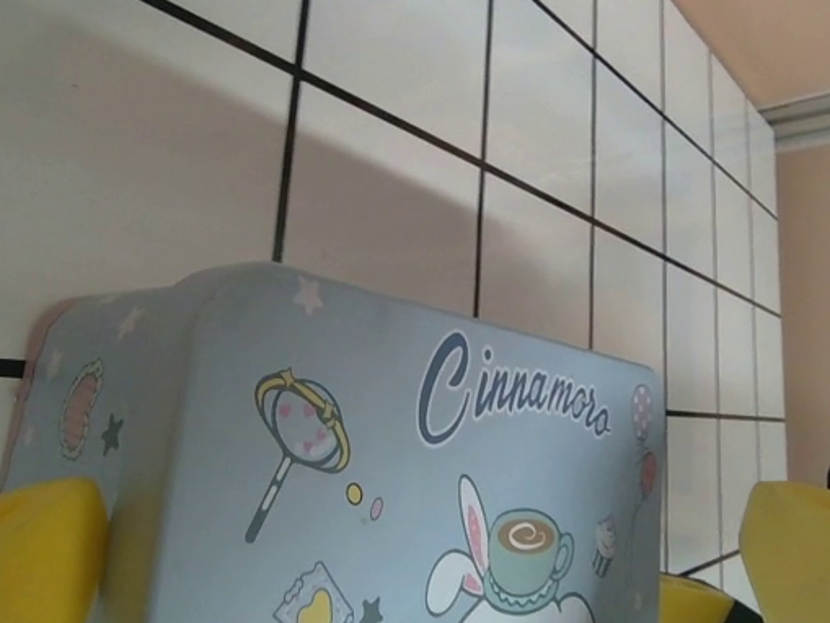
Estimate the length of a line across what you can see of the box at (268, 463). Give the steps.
Actual size: about 18.5 cm
Edges: (5, 463), (664, 463)
Size in the image = 664 - 5 = 659 px
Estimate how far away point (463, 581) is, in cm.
13.4
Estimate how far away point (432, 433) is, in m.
0.129
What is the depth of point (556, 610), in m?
0.159
